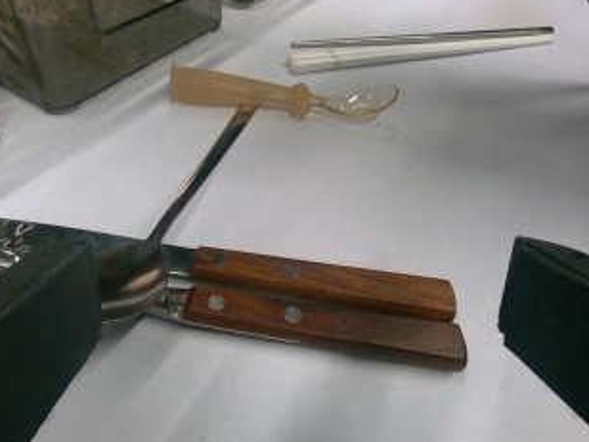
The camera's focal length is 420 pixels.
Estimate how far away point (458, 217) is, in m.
0.200
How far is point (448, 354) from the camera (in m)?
0.139
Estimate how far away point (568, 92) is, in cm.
29.4
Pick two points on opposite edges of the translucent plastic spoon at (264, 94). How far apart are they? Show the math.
Actual size ≈ 13.2 cm
Edges: (171, 86), (388, 105)
Size in pixels = √((388 − 171)² + (105 − 86)²) = 218 px
